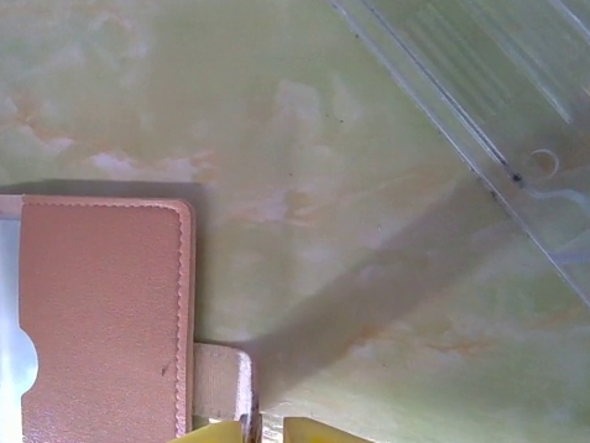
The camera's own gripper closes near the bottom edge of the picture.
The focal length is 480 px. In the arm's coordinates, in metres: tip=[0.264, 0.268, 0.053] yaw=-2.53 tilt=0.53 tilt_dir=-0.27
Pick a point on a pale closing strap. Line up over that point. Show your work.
Pale closing strap: at (224, 382)
Spot straight below the gripper: (313, 382)
Offset right in the image ~ -0.026 m
Offset up in the image ~ -0.002 m
Image right, in the arm's axes = (cos(yaw), sin(yaw)) = (cos(-2.53), sin(-2.53)) = (-0.819, -0.574)
Image up, in the arm's axes = (-sin(yaw), cos(yaw)) = (0.574, -0.819)
Move = offset right * image right + offset up * image up = -0.026 * (-0.819, -0.574) + (-0.002) * (0.574, -0.819) = (0.020, 0.017) m
New position = tip + move = (0.264, 0.268) + (0.020, 0.017) = (0.284, 0.285) m
Length of the move = sqrt(0.020**2 + 0.017**2) = 0.026 m
Lined up to begin with (within 0.02 m)? 0.026 >= 0.02, so no
